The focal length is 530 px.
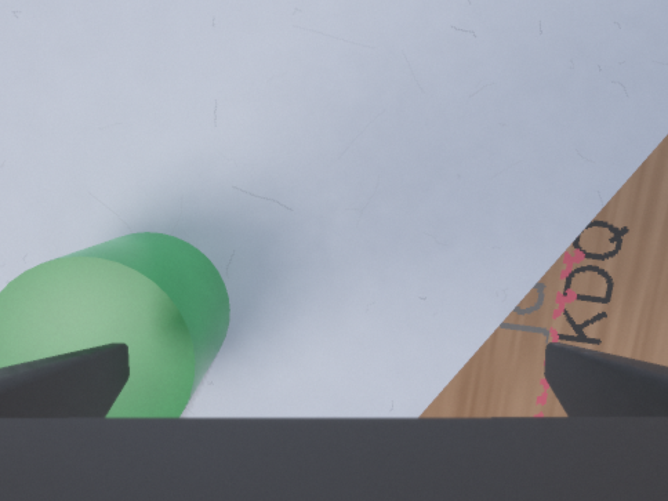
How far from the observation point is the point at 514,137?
0.174 m

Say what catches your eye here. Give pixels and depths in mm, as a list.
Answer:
- cylinder [118,304]: 132 mm

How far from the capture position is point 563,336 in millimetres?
186

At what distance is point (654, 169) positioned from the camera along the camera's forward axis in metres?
0.177

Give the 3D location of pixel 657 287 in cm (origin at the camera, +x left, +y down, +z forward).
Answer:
(-11.3, 1.3, 18.3)

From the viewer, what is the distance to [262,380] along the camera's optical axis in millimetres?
187

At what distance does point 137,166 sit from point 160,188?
10 millimetres

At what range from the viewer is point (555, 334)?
0.186 meters

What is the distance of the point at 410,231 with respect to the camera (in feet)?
0.587

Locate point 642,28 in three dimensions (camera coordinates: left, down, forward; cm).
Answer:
(-10.2, -7.3, 16.9)

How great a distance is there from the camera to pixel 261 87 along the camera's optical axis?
0.171 meters

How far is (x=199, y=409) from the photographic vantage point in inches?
7.40
